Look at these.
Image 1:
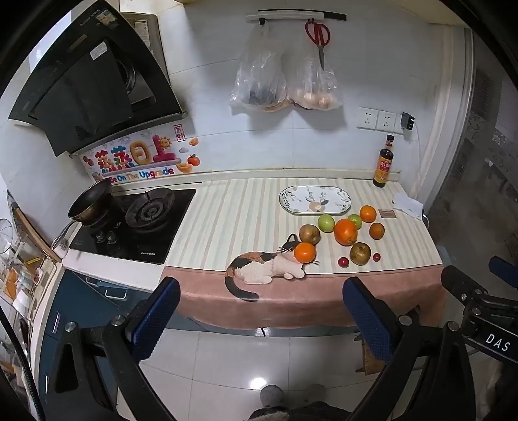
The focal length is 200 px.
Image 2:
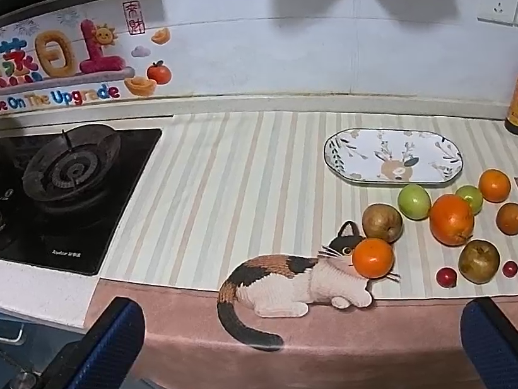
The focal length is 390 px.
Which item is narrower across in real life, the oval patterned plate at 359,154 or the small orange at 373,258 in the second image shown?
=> the small orange
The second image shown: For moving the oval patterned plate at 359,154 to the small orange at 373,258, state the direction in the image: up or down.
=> down
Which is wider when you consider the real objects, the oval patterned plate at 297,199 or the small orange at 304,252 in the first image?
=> the oval patterned plate
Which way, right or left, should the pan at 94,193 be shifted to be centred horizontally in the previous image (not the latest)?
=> right
